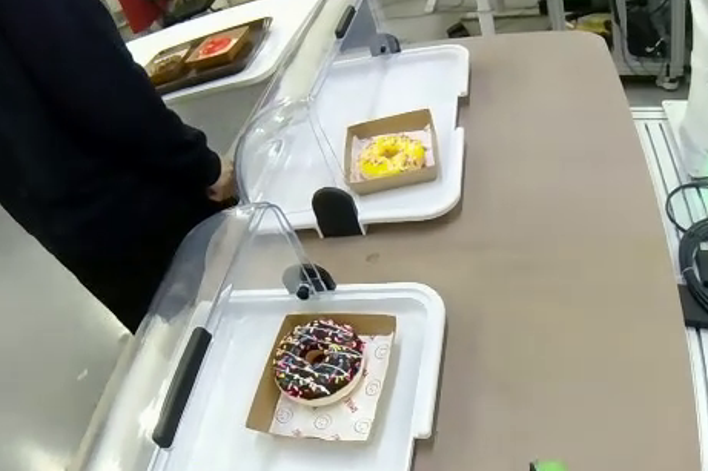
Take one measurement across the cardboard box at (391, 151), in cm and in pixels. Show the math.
True size ≈ 13.8 cm
Opposite edges: (344, 162), (437, 142)
Apparent size = √((437 - 344)² + (162 - 142)²) = 95 px
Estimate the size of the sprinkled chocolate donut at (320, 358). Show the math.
True size ≈ 9.0 cm
Opposite edges: (274, 362), (361, 362)
Apparent size = 361 - 274 = 87 px
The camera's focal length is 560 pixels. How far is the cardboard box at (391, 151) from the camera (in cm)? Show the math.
Distance from the camera = focal length × true size / apparent size = 560 × 13.8 / 95 = 81.3 cm
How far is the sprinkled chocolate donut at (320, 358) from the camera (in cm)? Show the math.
Distance from the camera = focal length × true size / apparent size = 560 × 9.0 / 87 = 57.9 cm
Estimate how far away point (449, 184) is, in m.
0.682
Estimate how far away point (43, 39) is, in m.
0.459
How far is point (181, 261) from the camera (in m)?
0.489
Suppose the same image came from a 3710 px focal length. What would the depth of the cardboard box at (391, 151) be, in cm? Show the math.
Distance from the camera = focal length × true size / apparent size = 3710 × 13.8 / 95 = 538.9 cm
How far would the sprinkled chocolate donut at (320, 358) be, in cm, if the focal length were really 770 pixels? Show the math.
Distance from the camera = focal length × true size / apparent size = 770 × 9.0 / 87 = 79.7 cm
